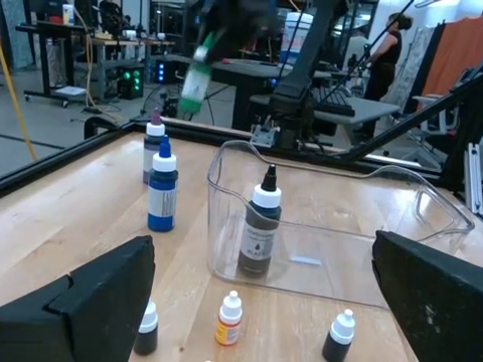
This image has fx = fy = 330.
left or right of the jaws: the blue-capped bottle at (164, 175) Left
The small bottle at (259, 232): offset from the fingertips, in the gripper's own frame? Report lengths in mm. Right by 17 millimeters, down by 98 millimeters, forward by 187 millimeters
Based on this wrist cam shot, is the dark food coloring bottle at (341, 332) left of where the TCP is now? No
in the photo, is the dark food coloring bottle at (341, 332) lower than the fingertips Yes
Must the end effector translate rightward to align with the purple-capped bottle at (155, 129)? No
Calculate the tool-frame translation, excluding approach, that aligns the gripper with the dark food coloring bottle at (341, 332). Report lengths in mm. Right by 76 millimeters, down by 140 millimeters
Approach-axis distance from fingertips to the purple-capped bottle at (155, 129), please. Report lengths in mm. Approximately 381 millimeters
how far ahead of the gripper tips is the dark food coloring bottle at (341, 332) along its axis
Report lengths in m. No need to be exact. Approximately 0.10 meters
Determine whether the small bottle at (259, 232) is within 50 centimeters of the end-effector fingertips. Yes
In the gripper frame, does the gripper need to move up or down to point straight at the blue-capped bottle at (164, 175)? Down
